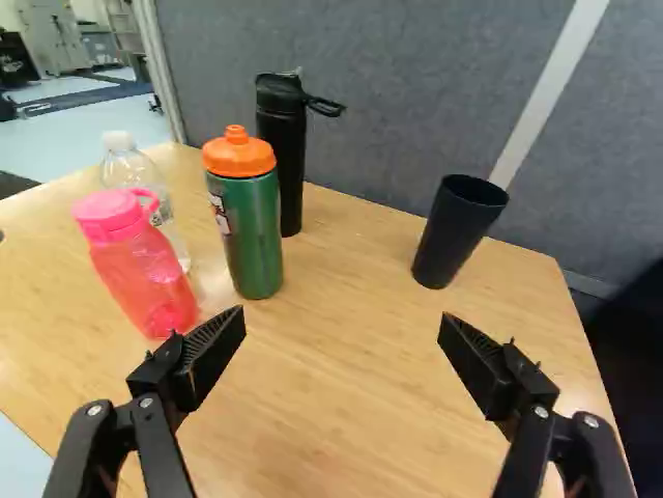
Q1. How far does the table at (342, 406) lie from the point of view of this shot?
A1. about 0.265 m

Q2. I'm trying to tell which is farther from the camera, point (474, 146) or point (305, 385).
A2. point (474, 146)

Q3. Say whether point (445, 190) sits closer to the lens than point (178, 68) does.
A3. yes

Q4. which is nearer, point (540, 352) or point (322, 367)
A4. point (322, 367)

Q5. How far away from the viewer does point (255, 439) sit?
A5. about 0.235 m

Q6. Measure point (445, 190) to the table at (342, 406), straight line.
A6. about 0.286 m

